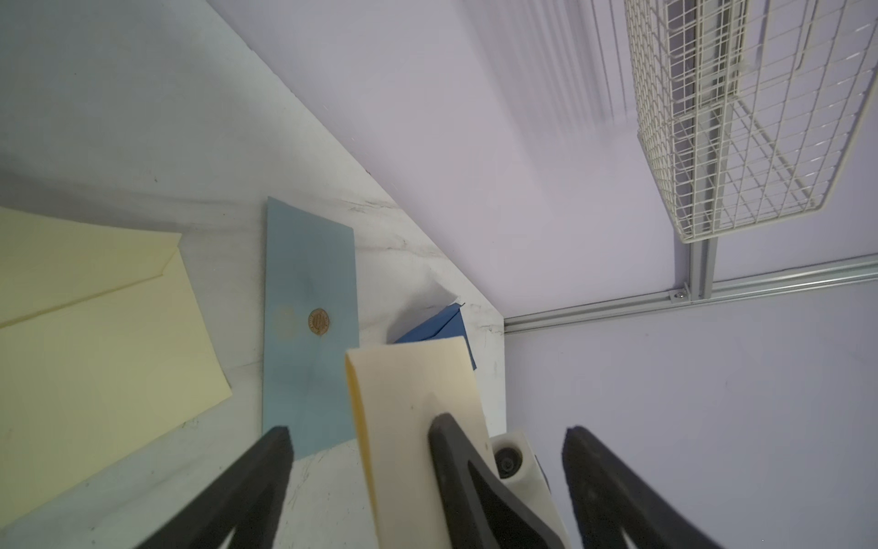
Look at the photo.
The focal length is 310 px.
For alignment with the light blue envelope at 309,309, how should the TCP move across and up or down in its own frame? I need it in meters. Move the gripper 0.121 meters left and 0.082 meters down.
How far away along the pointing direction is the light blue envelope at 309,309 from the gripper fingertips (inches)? Around 7.7 inches forward.
